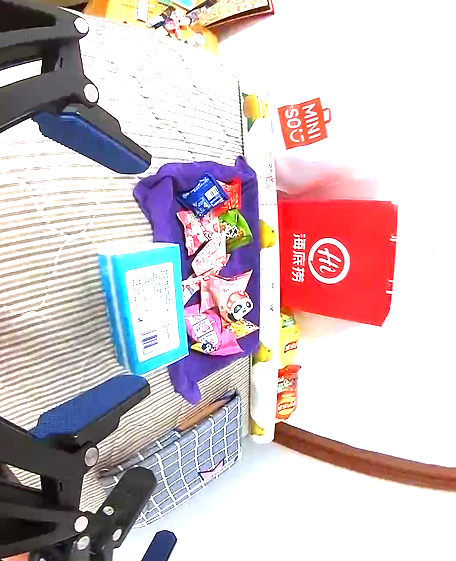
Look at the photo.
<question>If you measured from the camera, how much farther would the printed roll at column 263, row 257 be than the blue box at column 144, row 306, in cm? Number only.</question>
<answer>20.5</answer>
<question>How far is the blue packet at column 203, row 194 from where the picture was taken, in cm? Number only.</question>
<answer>38.1</answer>
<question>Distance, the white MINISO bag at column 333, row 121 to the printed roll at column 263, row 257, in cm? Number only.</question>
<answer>28.6</answer>
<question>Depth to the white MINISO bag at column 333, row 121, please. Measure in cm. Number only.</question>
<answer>37.6</answer>
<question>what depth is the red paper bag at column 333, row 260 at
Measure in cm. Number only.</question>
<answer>47.4</answer>
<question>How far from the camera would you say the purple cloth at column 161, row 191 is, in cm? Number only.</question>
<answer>32.8</answer>
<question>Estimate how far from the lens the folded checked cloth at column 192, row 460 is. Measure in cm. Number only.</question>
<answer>46.7</answer>
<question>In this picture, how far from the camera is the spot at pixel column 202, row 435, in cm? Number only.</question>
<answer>45.4</answer>
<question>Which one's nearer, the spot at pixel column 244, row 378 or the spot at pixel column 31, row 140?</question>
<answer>spot at pixel column 31, row 140</answer>
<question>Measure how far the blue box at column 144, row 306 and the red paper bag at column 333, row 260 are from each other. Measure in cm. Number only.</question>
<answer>34.5</answer>
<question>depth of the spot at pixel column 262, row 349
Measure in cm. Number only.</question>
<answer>56.0</answer>
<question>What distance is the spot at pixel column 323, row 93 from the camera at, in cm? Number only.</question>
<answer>37.6</answer>
